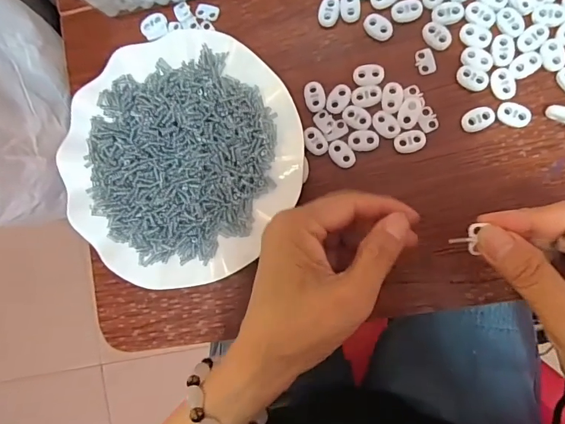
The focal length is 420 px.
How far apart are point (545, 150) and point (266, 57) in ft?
0.718

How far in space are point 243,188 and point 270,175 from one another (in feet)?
0.074

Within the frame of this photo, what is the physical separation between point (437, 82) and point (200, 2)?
0.198 meters

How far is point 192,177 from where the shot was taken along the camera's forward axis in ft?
1.064

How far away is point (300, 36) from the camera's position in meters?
0.334

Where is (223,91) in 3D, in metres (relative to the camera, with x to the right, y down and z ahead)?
(-0.044, -0.090, 0.317)

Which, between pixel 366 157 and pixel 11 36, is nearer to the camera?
pixel 366 157

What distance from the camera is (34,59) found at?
0.644 metres

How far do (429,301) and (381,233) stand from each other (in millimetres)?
108

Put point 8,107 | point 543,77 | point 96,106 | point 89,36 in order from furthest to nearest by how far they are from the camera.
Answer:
1. point 8,107
2. point 89,36
3. point 96,106
4. point 543,77

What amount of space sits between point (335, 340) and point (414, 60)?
0.214m

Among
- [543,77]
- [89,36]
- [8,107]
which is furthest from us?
[8,107]

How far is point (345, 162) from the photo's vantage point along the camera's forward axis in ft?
1.030

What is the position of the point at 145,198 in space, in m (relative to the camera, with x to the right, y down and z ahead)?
(-0.104, -0.010, 0.327)

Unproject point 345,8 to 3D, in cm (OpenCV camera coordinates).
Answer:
(4.8, -15.5, 31.9)

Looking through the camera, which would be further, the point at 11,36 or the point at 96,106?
the point at 11,36

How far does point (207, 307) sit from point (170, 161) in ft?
0.385

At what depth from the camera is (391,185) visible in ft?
1.003

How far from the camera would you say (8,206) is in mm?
619

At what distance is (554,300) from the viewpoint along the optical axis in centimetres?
20.1

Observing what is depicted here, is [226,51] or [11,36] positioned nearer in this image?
[226,51]

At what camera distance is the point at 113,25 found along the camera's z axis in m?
0.367

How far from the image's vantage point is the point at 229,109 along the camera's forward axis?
0.316 m
